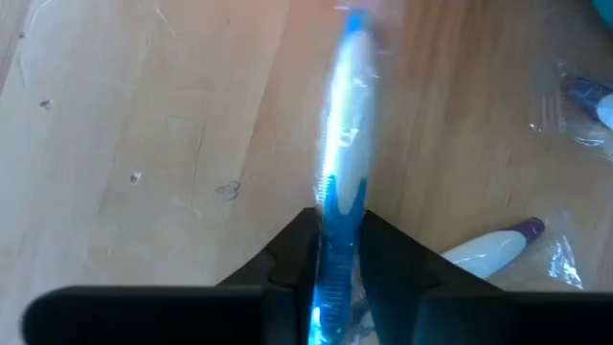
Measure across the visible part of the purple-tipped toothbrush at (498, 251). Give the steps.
Actual span: about 1.2 cm
Edge pixels: (489, 232), (505, 265)
Span in pixels = sqrt((505 - 489)^2 + (265 - 232)^2) = 37 px
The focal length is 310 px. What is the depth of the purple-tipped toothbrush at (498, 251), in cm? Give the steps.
Depth = focal length * actual span / span in pixels = 310 * 1.2 / 37 = 10.1 cm
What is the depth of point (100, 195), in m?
0.10
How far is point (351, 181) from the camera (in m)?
0.09
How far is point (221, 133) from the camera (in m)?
0.10
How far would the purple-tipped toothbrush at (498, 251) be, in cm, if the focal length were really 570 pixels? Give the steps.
Depth = focal length * actual span / span in pixels = 570 * 1.2 / 37 = 18.5 cm
